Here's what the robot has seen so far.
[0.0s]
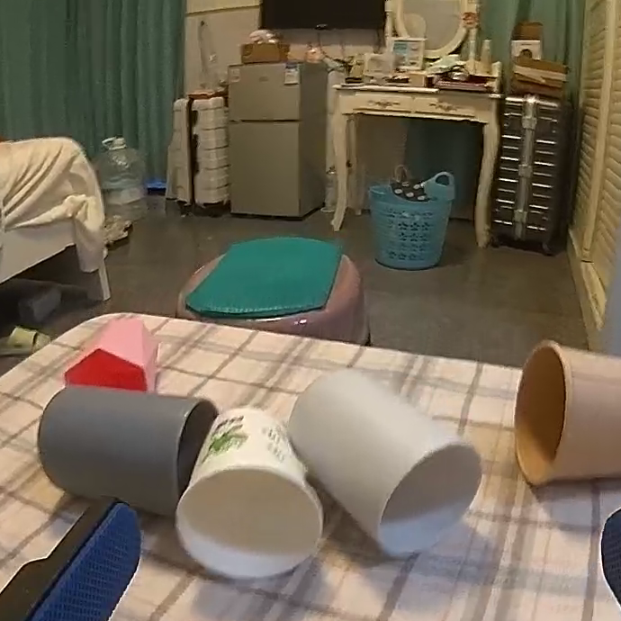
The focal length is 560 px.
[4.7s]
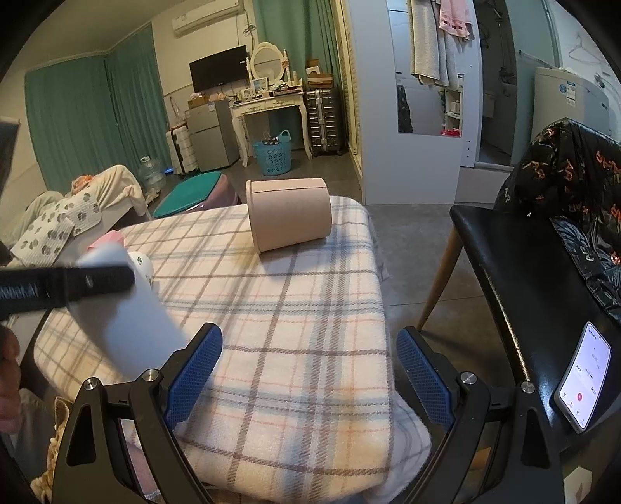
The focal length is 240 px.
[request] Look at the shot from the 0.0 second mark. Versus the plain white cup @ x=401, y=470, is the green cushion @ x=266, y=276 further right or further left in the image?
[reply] left
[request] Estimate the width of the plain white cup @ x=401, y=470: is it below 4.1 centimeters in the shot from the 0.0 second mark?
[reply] no
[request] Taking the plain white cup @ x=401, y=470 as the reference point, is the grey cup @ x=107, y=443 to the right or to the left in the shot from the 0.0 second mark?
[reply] left
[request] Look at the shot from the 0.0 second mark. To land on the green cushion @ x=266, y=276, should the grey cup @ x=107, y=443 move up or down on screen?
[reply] up
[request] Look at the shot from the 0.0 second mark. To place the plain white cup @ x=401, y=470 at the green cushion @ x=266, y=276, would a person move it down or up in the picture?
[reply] up
